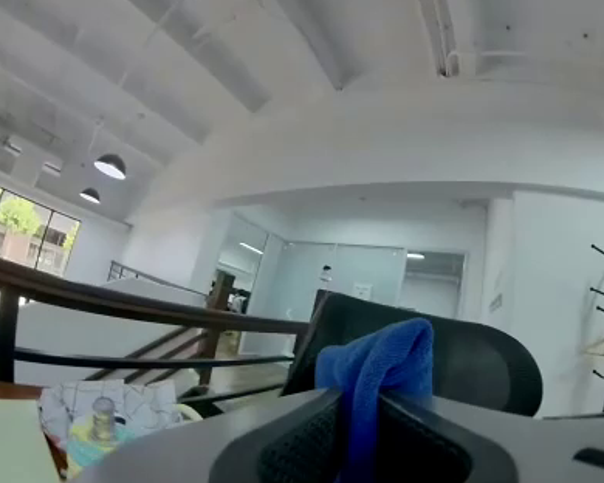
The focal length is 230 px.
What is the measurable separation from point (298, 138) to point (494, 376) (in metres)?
2.685

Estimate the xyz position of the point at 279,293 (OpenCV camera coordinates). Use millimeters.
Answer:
(-437, 959, 4346)

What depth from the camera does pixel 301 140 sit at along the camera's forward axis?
2487mm

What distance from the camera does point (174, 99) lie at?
129.88 inches

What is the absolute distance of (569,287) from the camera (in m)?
0.749

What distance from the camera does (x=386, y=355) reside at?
0.084 meters

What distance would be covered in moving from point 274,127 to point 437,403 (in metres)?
3.248

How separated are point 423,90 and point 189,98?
3.201 meters

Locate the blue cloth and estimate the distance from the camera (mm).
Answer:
(378, 383), 80 mm

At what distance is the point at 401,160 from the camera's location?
5.450 ft

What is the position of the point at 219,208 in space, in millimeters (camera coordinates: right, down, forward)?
(-1166, -476, 3340)

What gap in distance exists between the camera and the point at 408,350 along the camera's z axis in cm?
8.6

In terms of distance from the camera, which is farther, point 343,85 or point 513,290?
point 343,85

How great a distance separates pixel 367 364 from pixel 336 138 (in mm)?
2359

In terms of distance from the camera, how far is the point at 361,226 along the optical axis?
3801 mm

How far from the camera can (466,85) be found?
5.152 ft

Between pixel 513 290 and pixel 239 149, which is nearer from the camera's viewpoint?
pixel 513 290

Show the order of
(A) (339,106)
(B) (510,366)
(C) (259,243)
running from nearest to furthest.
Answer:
(B) (510,366)
(A) (339,106)
(C) (259,243)
